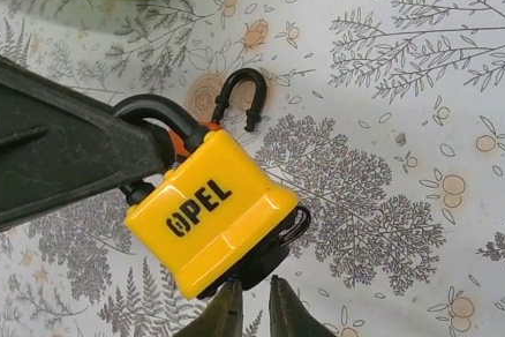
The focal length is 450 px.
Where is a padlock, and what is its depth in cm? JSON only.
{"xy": [218, 223], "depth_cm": 13.8}
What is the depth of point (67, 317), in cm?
38.8
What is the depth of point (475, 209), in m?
0.217
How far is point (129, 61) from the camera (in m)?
0.369
